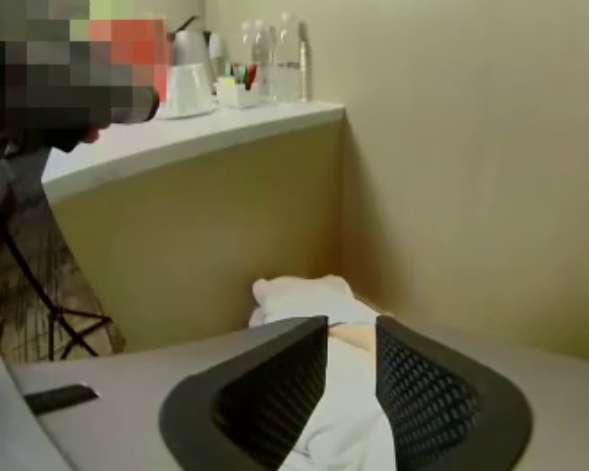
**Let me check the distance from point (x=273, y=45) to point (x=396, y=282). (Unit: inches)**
I'd say 27.5 in.

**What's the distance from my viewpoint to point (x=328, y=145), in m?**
About 0.590 m.

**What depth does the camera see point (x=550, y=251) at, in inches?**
Estimated at 13.6 in.

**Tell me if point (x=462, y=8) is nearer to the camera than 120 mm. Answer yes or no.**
no

